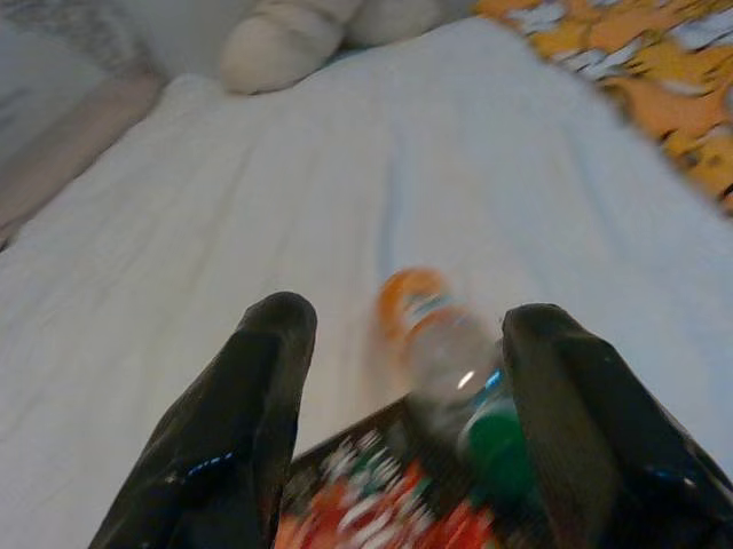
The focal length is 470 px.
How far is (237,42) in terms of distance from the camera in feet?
2.821

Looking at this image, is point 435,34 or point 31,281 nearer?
point 31,281

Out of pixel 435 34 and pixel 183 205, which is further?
pixel 435 34

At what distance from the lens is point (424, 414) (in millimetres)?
262

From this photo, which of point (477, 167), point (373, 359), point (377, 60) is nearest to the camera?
point (373, 359)

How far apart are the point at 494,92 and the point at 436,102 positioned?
0.261 feet

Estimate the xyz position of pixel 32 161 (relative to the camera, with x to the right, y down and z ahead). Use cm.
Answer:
(-58.3, -20.2, 78.2)

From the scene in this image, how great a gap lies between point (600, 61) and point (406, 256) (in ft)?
1.462

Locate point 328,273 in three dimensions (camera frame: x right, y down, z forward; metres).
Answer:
(-0.038, -0.004, 0.410)

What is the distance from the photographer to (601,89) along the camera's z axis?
55.0 centimetres

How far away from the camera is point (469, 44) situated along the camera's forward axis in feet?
2.714

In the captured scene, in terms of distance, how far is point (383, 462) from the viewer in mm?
254

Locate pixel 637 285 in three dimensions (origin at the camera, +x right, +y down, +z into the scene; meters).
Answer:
(0.189, 0.005, 0.324)

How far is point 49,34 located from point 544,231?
964 mm

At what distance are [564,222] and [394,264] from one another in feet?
0.493

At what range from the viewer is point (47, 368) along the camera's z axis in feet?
1.311

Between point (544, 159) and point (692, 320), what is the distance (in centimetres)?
23.9

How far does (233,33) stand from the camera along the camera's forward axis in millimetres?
875

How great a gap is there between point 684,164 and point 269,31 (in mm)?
745

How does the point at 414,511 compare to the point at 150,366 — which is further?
the point at 150,366

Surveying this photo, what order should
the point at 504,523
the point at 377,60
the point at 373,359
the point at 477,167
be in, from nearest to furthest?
1. the point at 504,523
2. the point at 373,359
3. the point at 477,167
4. the point at 377,60

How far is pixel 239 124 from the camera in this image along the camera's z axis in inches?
30.80

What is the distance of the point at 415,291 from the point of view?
1.031 feet
